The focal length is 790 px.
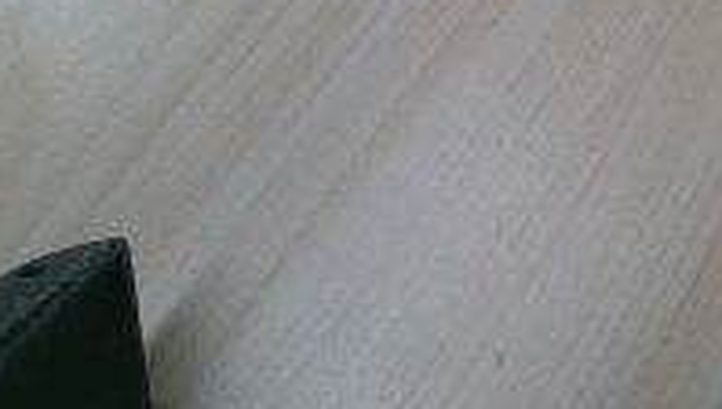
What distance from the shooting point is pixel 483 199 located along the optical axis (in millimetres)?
110

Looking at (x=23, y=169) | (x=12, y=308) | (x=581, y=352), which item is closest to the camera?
(x=12, y=308)

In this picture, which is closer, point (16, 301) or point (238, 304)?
point (16, 301)

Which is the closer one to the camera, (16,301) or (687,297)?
(16,301)

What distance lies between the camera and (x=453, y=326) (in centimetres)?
10.2

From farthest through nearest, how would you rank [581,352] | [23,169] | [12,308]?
[23,169]
[581,352]
[12,308]

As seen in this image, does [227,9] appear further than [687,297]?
Yes

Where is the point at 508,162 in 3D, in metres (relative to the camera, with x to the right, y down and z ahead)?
(0.021, -0.006, 0.112)

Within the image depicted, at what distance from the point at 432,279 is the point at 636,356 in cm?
2.8

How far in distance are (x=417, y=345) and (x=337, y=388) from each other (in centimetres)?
1.1

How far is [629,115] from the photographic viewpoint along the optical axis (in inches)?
4.48

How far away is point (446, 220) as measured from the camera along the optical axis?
0.109 meters

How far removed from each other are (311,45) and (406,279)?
42 mm

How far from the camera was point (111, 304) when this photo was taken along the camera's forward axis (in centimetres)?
8.3

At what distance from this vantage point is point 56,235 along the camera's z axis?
0.115 metres

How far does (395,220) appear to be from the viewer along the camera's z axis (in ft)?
0.361

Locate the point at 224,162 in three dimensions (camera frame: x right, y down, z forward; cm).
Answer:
(-1.9, -0.6, 11.7)

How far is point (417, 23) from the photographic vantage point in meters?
0.125

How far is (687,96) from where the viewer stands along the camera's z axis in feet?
0.375

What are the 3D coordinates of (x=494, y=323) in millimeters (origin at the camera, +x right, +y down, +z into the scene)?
(17, 15, 102)

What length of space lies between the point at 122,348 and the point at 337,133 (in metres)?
0.047

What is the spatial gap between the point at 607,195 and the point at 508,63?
2.6cm
